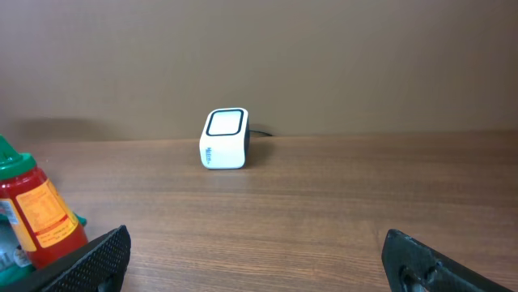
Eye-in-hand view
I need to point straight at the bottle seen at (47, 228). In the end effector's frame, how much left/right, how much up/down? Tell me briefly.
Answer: Move the gripper 0.243 m left and 0.141 m down.
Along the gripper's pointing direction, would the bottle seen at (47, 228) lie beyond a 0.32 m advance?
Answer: no
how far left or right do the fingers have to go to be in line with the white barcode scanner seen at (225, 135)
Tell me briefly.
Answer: 0.064 m left, more or less.
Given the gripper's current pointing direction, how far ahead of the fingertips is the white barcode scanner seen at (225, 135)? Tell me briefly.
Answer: 0.405 m ahead.
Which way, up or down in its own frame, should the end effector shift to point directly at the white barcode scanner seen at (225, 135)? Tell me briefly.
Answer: It's down.
